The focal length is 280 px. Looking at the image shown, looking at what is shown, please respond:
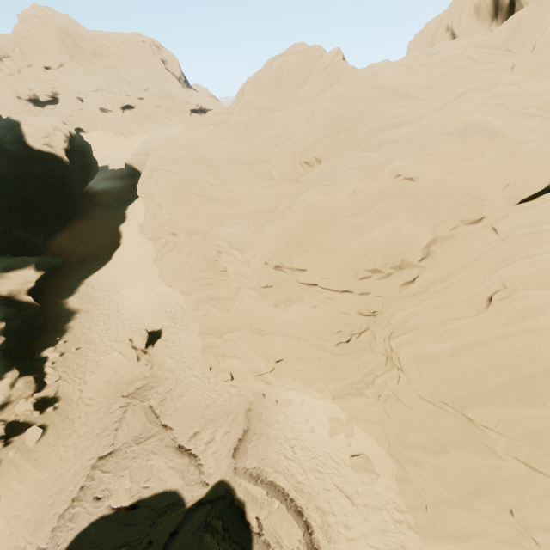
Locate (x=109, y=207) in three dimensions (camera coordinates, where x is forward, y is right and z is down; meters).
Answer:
(38.34, -23.07, -9.41)

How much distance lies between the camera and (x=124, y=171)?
4981cm

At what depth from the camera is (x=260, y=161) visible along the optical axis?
1977 centimetres

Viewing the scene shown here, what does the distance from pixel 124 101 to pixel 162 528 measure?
74.2 metres

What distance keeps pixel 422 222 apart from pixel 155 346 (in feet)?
57.7

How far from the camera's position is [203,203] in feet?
66.4

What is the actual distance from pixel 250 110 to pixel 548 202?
64.9 ft

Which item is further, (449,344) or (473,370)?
(449,344)

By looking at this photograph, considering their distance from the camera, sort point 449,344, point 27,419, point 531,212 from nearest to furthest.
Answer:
point 449,344
point 531,212
point 27,419

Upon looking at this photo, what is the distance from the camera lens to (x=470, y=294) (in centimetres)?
903

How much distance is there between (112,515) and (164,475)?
2279mm

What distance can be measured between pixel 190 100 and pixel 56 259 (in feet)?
174

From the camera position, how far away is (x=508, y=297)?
299 inches

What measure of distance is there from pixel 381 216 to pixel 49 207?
3675 cm

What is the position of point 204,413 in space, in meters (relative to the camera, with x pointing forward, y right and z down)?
(14.89, -3.84, 7.52)

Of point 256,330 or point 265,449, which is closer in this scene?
point 265,449

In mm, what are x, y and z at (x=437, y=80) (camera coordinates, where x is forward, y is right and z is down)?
(18203, 10780, -12884)

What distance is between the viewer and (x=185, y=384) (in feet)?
54.1

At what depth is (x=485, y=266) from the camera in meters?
9.02

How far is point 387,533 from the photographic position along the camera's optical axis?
409 inches

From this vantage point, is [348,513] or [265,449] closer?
[348,513]

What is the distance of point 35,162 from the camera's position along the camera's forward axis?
99.7 ft

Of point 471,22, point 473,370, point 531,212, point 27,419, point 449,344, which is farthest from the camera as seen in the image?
point 471,22
